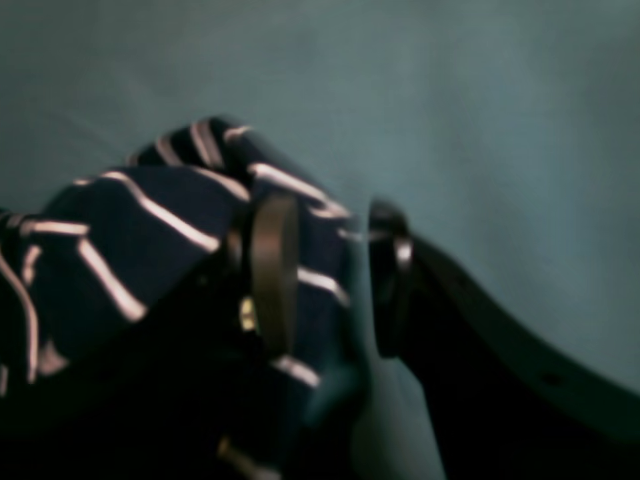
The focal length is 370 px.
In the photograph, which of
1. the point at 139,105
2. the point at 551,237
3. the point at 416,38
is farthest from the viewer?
the point at 139,105

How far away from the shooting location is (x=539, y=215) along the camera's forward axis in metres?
0.12

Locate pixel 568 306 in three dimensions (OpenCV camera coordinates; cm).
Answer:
(8.1, 2.2, 11.7)

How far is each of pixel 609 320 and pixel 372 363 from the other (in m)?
0.08

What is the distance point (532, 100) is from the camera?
12.9 cm

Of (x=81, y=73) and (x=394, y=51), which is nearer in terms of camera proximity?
(x=394, y=51)

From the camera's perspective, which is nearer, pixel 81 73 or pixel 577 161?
pixel 577 161

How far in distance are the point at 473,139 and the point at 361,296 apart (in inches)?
2.83

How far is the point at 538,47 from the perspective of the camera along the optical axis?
13.1 cm

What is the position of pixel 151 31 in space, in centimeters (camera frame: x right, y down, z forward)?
(-9.3, -11.6, 20.4)

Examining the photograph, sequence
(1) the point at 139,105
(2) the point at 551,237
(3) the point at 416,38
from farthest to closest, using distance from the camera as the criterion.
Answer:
(1) the point at 139,105 → (3) the point at 416,38 → (2) the point at 551,237

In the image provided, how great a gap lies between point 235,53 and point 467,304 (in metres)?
0.17

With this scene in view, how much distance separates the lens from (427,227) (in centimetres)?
13.7

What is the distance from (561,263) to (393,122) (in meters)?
0.08

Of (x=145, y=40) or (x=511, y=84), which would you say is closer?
(x=511, y=84)

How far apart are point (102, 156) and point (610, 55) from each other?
23.8 cm

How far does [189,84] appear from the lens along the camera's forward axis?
7.44 inches

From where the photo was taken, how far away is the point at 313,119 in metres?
0.16

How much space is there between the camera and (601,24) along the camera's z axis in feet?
0.41

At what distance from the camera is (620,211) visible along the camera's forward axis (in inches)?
4.51

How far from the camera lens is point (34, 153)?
0.759 feet

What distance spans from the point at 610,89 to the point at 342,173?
9.8 centimetres

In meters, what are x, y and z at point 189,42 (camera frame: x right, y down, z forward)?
(-0.068, -0.103, 0.193)
